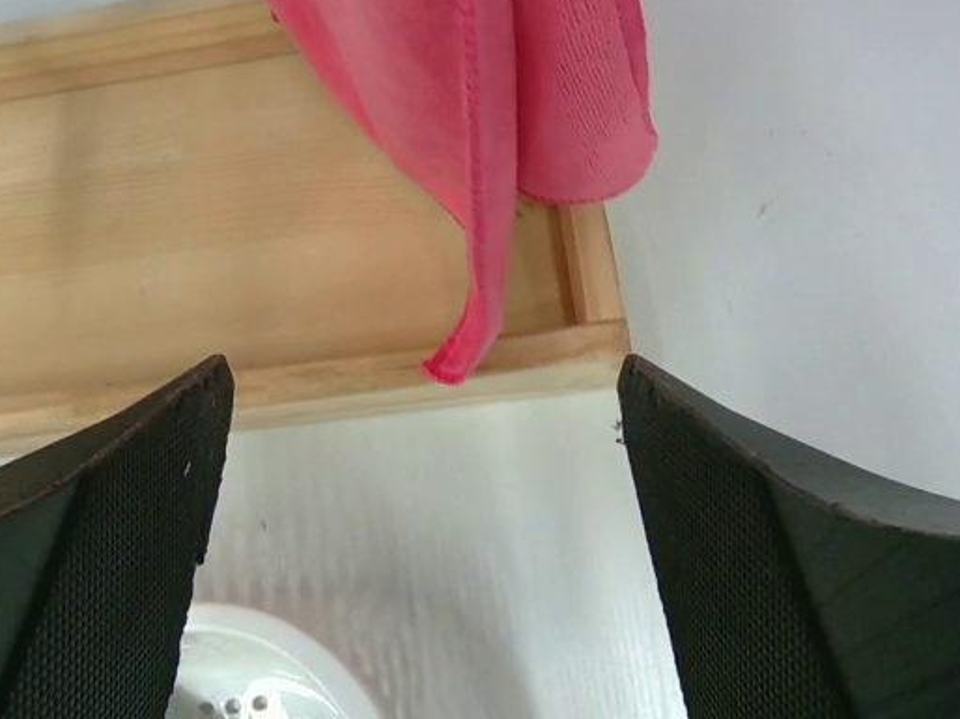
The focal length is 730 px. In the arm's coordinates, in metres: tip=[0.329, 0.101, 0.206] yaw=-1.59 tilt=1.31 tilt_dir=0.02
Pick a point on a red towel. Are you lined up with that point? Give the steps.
Red towel: pixel (475, 94)
Spot straight below the gripper: (493, 503)
Error right in the picture ≈ 0.014 m, ignoring height (the point only appears left of the landing spot because of the viewpoint)
Error up in the picture ≈ 0.056 m
Picture right, in the arm's axes = (cos(yaw), sin(yaw)) = (cos(-1.59), sin(-1.59)) = (-0.019, -1.000)
Picture up, in the arm's axes = (-sin(yaw), cos(yaw)) = (1.000, -0.019)
Move = error right × picture right + error up × picture up = 0.014 × (-0.019, -1.000) + 0.056 × (1.000, -0.019) = (0.056, -0.015) m
Goal = tip + move = (0.329, 0.101) + (0.056, -0.015) = (0.385, 0.086) m
Distance to move = √(0.056² + (-0.015)²) = 0.058 m
Lined up (within 0.02 m)? 0.058 ≥ 0.02, so no
